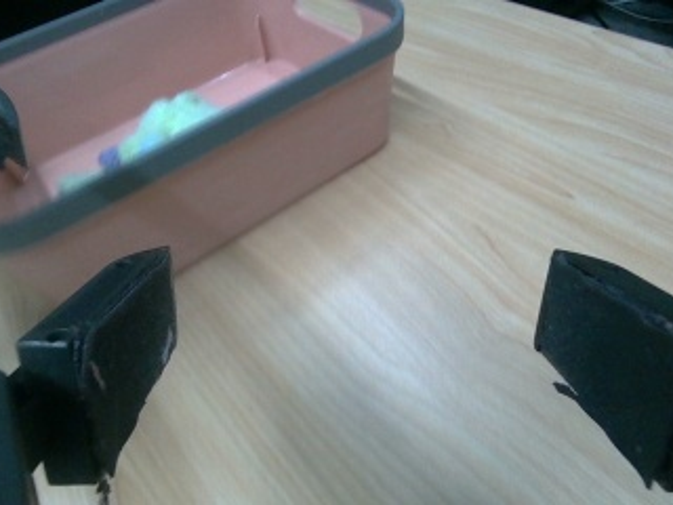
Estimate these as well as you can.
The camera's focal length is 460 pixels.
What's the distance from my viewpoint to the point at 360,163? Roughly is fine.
316 millimeters
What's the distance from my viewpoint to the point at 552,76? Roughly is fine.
359 millimeters
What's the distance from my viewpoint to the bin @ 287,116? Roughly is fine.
241 millimeters
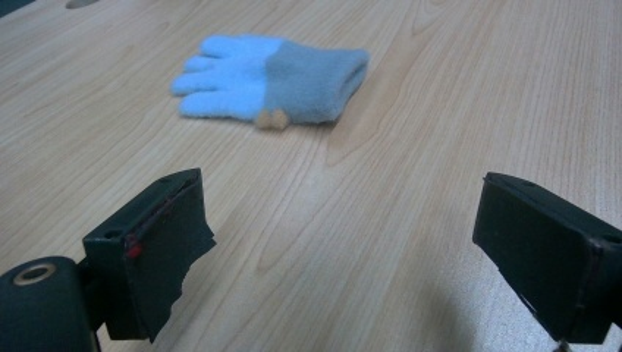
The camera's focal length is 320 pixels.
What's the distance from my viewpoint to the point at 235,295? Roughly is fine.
121 millimeters
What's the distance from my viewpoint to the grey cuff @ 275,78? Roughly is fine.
187 millimeters
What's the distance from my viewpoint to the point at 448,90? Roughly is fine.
178 millimeters
